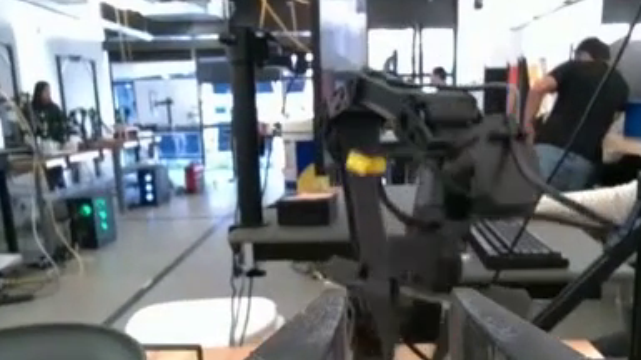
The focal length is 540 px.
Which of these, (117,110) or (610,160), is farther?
(117,110)

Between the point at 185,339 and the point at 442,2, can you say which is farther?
the point at 442,2

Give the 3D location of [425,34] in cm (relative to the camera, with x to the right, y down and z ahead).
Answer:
(99.8, -136.4, 518.1)

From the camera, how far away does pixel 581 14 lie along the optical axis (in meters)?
4.93

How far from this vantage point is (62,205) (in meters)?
4.08

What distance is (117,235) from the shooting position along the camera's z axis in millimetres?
4398

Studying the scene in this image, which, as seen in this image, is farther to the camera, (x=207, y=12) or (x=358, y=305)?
(x=207, y=12)

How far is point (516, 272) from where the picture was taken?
3.151ft

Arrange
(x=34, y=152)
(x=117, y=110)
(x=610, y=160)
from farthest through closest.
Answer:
(x=117, y=110) > (x=34, y=152) > (x=610, y=160)

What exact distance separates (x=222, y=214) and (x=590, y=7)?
3.83 metres

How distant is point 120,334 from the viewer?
41.1 centimetres

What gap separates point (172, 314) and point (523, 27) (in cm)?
461.3

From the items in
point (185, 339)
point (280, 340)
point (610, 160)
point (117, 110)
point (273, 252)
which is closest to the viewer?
point (280, 340)

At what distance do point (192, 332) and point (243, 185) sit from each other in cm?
45.5

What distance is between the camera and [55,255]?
379.0 cm

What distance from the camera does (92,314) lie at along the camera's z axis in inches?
114.69

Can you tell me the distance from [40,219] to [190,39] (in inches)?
87.10

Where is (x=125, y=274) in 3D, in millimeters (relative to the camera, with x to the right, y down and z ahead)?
(-1256, 615, 3517)

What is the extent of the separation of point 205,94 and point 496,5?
2805mm

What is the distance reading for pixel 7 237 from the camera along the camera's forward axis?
11.758 feet

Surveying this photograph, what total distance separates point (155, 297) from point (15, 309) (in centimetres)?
76.4

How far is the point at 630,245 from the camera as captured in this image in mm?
644

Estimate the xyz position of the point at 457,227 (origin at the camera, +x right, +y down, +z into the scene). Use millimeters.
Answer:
(125, 44, 484)
